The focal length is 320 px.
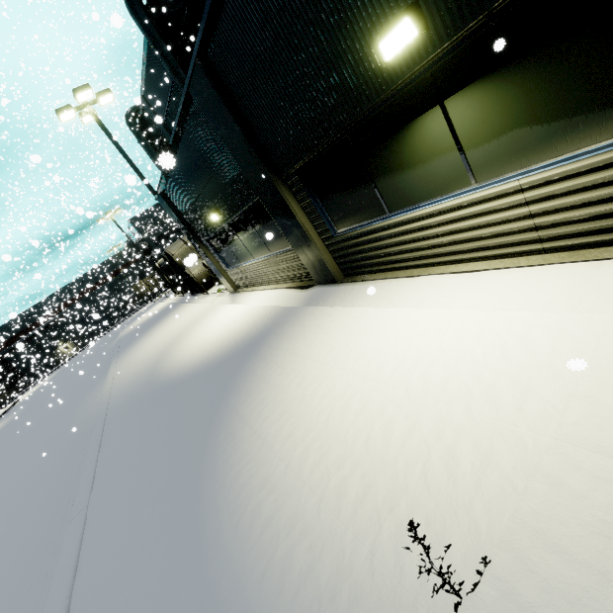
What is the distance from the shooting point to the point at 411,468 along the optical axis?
242 centimetres

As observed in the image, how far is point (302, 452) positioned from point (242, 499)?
2.45 feet

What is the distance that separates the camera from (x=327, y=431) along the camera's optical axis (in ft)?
10.7

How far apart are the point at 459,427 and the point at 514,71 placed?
334cm

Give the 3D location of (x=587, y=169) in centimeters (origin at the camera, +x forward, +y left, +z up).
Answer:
(303, -268, 130)

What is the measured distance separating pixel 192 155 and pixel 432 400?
8966 mm

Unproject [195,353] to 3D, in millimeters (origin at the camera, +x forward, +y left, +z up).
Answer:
(8933, 3150, -1331)

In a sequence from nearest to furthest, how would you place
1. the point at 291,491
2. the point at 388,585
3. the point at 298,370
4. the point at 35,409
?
the point at 388,585 → the point at 291,491 → the point at 298,370 → the point at 35,409

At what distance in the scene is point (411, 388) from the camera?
10.2 feet

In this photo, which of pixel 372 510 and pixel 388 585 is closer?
pixel 388 585

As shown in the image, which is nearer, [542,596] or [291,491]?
[542,596]

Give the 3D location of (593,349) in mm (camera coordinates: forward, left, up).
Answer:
(2353, -2128, -320)

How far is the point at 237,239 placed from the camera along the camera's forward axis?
429 inches

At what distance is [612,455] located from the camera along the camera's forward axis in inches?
70.7

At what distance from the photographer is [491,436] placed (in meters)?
2.27

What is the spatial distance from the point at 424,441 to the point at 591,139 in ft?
10.4

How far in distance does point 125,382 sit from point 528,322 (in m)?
12.2

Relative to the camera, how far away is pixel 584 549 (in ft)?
5.11

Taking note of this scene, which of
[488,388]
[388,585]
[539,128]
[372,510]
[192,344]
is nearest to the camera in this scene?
[388,585]

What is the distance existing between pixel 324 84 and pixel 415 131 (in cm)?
147

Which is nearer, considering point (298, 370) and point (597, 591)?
point (597, 591)

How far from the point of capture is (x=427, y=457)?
2.41 metres

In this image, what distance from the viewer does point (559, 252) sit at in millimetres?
3693
